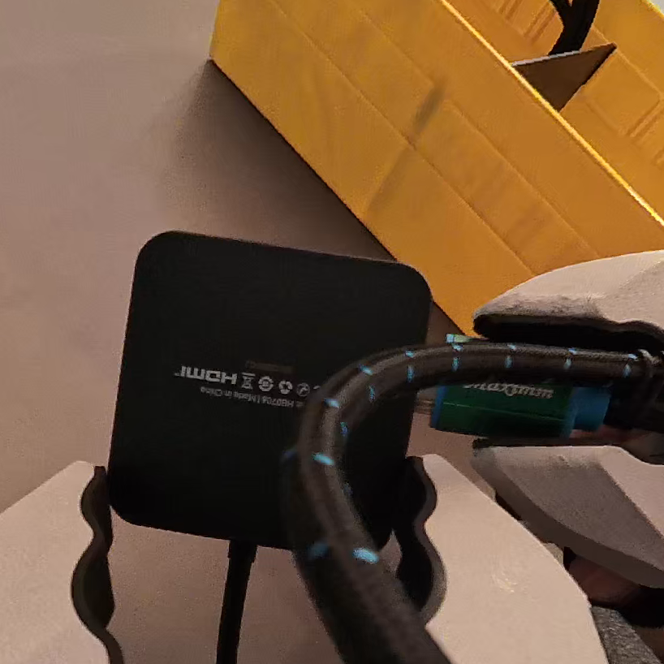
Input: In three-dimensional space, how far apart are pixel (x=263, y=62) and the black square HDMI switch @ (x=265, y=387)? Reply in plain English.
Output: About 0.297 metres.
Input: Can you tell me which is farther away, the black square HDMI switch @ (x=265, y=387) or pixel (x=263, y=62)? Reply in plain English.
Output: Probably pixel (x=263, y=62).
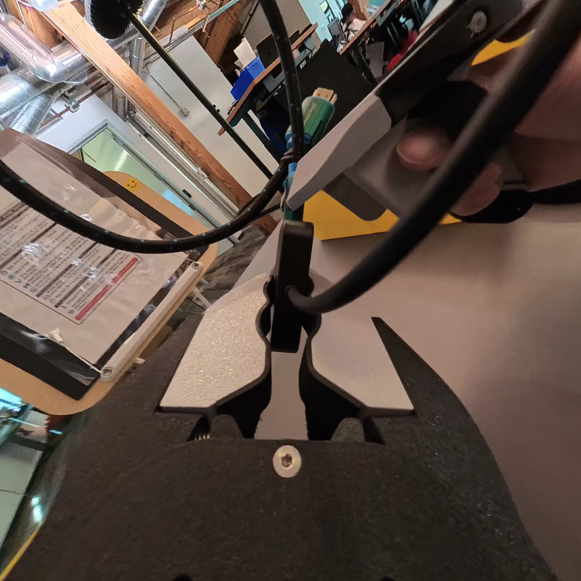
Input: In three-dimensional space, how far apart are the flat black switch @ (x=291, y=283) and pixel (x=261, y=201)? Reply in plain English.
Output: About 0.049 metres.
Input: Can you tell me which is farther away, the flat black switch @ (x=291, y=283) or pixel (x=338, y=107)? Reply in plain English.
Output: Probably pixel (x=338, y=107).
